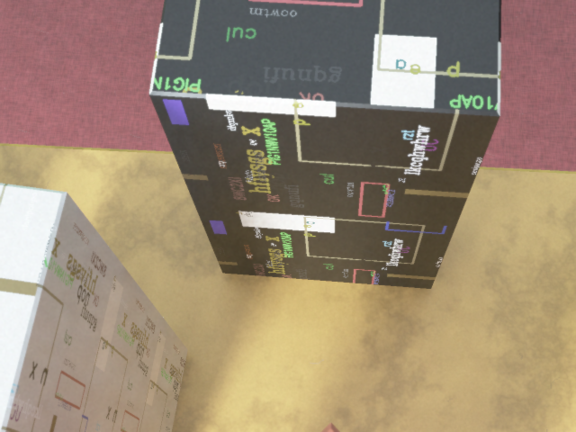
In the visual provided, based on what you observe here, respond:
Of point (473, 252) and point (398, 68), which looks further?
point (473, 252)

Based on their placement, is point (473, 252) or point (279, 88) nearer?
point (279, 88)

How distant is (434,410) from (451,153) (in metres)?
0.150

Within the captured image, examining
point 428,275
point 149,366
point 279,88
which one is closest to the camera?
point 279,88

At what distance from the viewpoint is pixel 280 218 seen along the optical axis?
12.19 inches

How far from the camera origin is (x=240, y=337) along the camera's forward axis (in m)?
0.374

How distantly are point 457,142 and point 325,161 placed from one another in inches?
1.58

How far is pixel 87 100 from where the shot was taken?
139.7cm

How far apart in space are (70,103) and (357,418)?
112.9 centimetres

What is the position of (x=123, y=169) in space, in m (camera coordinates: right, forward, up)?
(-0.074, 0.403, 0.021)

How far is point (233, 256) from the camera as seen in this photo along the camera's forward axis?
359mm

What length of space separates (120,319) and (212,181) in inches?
2.07

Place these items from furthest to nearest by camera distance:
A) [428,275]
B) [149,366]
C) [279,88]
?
[428,275]
[149,366]
[279,88]

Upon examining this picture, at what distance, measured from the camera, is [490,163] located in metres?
1.330

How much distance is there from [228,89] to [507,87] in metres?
1.207

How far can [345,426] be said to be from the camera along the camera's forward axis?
36.0 cm

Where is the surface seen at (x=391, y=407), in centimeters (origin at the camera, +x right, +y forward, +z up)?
(4.2, 36.2, -7.7)

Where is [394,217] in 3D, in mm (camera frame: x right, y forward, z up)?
(36, 298, 0)

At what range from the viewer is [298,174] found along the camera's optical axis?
0.270m

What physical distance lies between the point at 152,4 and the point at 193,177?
48.45 inches

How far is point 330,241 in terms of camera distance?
12.95 inches

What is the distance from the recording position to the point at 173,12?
236 millimetres

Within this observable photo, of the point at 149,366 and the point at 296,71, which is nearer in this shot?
the point at 296,71
